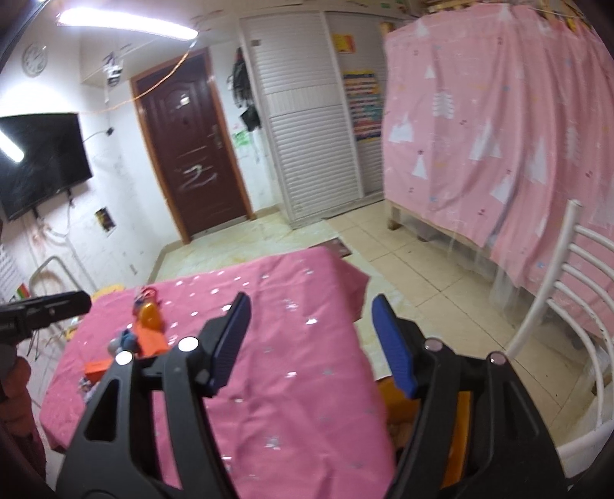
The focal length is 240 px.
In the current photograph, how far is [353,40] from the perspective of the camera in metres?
1.589

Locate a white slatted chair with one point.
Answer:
(556,307)

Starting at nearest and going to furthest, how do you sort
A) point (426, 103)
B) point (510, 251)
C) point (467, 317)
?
1. point (510, 251)
2. point (467, 317)
3. point (426, 103)

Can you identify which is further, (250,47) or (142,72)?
(142,72)

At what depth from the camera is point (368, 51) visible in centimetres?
167.4

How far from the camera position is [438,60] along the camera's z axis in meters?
0.881

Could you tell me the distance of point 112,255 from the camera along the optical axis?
133.5cm

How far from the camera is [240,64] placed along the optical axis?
1.450m

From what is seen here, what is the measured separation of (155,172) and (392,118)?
90.02 inches

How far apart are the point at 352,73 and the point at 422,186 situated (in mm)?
1322

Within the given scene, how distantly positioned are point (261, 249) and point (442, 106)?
172.8 centimetres

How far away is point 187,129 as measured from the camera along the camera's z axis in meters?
2.025

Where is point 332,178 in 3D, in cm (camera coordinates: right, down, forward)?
(19.7, -58.3, 209.5)

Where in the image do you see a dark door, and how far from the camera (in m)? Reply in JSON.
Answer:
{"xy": [191, 161], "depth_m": 2.185}

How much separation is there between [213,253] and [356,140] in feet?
5.646

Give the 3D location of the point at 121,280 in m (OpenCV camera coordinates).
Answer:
(-1.463, 0.291, 1.370)

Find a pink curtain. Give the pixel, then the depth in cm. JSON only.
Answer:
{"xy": [499, 127], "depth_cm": 75.1}

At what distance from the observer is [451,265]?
1306 mm

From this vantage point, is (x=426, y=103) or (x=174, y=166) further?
(x=174, y=166)

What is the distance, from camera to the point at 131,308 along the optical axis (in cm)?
34.7
